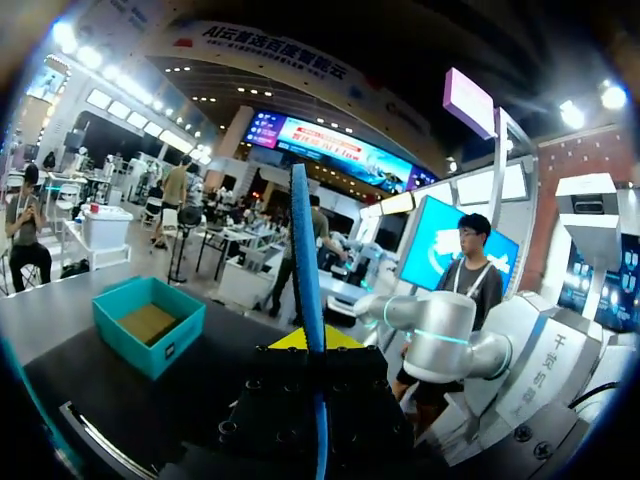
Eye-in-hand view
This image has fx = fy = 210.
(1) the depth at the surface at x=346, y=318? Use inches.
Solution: The depth is 125.3in.
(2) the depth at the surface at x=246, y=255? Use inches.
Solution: The depth is 105.1in.
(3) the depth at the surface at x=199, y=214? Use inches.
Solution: The depth is 97.8in.
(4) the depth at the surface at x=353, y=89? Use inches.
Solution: The depth is 171.0in.
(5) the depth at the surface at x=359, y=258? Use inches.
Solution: The depth is 126.7in.
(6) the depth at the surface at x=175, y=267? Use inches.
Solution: The depth is 105.8in.
